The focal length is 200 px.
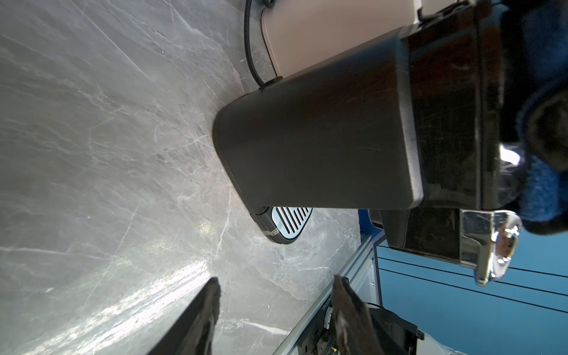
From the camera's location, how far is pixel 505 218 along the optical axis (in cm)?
12.3

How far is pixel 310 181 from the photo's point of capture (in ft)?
0.59

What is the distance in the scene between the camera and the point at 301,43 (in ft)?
0.91

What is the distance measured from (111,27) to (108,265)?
182 mm

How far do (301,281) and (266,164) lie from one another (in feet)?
0.79

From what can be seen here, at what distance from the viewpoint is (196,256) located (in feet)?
0.69

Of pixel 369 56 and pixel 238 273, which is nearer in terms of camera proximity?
pixel 369 56

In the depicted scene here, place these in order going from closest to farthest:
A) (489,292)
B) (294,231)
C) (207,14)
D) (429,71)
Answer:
(429,71) → (207,14) → (294,231) → (489,292)

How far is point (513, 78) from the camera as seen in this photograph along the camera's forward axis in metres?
0.09

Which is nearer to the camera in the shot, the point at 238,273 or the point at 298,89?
the point at 298,89

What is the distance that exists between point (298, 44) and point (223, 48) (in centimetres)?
10.6

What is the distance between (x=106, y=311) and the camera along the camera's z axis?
15.4cm

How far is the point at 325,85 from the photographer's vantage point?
5.69 inches

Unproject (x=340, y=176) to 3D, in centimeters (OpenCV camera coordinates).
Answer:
(5.0, 0.1, 15.9)

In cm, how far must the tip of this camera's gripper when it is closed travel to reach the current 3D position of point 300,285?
27.9

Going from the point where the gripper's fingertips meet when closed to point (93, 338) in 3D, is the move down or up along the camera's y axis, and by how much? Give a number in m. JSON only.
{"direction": "down", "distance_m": 0.065}

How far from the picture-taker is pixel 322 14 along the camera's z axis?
24.6cm

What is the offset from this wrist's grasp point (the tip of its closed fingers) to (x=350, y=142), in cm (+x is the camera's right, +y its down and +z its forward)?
(5.1, -7.2, 4.6)

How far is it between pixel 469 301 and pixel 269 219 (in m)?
0.62

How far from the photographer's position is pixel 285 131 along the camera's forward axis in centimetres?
17.1

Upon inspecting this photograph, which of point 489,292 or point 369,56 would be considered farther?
point 489,292

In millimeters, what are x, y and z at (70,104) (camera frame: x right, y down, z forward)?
(-152, -48, 145)

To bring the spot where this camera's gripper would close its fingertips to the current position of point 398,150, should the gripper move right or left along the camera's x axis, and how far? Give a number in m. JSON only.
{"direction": "right", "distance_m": 0.077}

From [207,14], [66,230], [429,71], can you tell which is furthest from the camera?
[207,14]

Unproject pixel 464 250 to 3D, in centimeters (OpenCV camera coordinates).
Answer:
(14.0, 5.3, 14.9)

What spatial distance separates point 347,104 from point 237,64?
18.5 centimetres

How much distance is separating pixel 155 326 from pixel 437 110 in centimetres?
26.6
